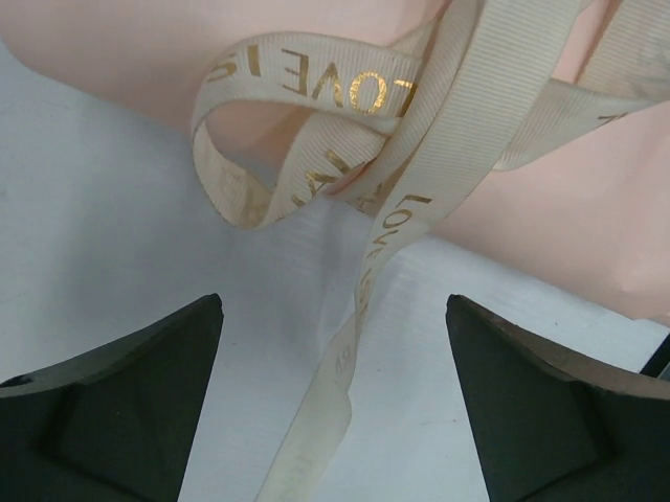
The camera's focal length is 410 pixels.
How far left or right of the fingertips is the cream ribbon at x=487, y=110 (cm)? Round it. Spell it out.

Right by four centimetres

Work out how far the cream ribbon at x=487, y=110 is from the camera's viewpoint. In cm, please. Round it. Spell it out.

Ten centimetres

